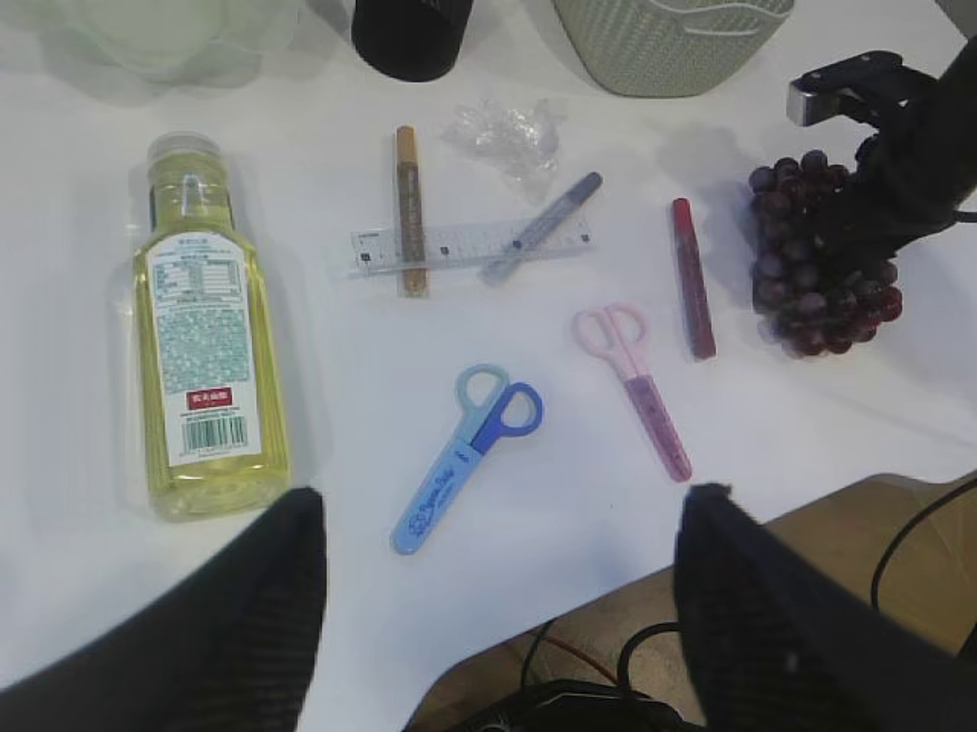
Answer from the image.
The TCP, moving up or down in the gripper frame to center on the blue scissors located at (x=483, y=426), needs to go 12.5 cm down.
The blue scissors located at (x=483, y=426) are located 30.4 cm from the end effector's fingertips.
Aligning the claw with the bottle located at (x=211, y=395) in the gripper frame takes 12.6 cm to the left and 6.9 cm down.
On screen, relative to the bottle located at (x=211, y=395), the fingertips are lower.
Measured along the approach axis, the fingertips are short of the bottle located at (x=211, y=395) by 20.0 cm.
